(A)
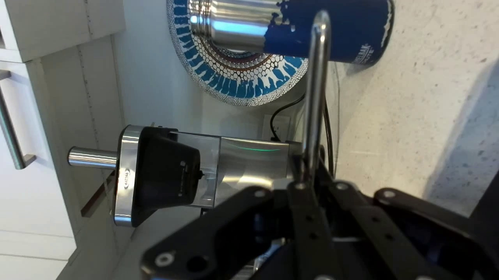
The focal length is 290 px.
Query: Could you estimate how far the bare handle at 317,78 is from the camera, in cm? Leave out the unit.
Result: 13.0
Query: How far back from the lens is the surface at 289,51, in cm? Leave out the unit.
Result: 30.2
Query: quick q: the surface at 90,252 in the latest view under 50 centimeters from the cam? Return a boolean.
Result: false
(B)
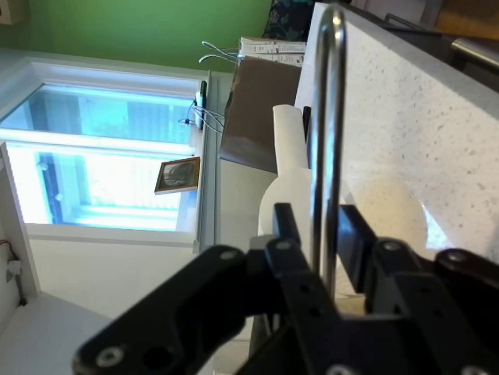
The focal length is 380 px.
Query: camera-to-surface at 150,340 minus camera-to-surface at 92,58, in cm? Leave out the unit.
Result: -209.4
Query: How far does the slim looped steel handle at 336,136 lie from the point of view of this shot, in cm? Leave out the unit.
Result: 14.7
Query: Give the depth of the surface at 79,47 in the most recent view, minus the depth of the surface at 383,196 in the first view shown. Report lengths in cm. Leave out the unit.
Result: 203.0
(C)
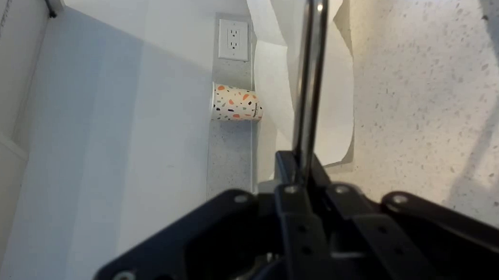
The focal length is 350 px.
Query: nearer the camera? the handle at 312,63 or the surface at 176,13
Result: handle at 312,63
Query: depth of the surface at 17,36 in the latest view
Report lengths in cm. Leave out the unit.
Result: 69.8
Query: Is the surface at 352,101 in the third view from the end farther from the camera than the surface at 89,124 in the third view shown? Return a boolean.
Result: false
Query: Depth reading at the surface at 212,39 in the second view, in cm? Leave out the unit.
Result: 223.9
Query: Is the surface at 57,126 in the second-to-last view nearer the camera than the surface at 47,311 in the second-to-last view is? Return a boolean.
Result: false
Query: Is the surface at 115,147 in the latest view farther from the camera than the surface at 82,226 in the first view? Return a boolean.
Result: true
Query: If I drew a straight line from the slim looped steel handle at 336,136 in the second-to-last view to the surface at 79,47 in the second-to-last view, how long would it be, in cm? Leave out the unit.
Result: 236.6
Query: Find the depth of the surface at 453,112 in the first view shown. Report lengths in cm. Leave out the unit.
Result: 18.9
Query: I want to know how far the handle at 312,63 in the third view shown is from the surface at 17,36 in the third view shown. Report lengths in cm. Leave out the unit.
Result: 77.8
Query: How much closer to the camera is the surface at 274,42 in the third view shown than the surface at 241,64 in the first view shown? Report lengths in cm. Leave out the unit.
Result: 19.0
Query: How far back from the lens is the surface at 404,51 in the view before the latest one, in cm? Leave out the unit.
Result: 33.0
